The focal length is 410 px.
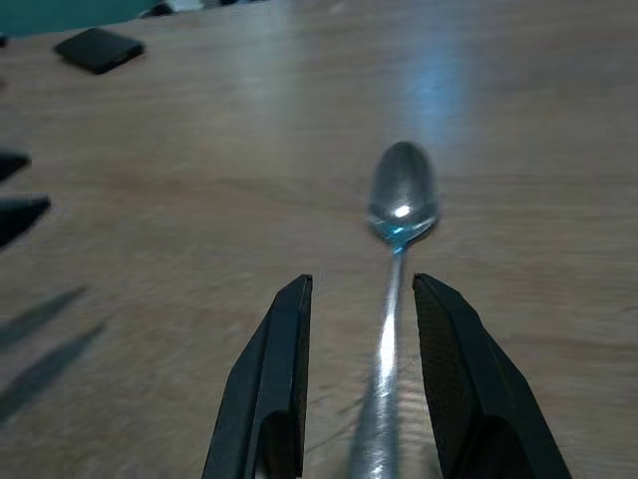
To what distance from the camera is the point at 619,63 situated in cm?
28.2

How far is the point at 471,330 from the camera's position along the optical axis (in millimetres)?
81

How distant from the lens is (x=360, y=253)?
0.210 metres

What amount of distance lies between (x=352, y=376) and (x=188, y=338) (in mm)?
82

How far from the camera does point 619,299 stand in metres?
0.165

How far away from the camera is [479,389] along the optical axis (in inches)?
2.70

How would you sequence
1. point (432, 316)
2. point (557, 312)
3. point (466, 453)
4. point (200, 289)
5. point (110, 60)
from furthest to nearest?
point (110, 60), point (200, 289), point (557, 312), point (432, 316), point (466, 453)

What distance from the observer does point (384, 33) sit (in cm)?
39.3

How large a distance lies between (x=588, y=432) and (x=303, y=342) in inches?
4.47

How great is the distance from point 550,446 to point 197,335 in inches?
6.45

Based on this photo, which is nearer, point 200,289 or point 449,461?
point 449,461

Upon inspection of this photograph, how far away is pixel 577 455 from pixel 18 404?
0.754 feet

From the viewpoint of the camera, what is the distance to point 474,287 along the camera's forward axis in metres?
0.182

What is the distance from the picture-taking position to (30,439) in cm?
17.8

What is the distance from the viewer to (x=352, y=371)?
0.167 metres

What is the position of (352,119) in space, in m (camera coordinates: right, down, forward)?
(0.026, -0.085, 0.302)

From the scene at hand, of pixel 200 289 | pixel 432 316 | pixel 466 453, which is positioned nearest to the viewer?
pixel 466 453

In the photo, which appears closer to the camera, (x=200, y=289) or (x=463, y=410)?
(x=463, y=410)

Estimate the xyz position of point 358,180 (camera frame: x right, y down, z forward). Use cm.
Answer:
(2.5, -3.4, 25.1)

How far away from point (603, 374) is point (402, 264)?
88 mm

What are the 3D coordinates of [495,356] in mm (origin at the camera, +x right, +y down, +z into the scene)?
(33, 22, 76)

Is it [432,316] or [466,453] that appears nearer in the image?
[466,453]
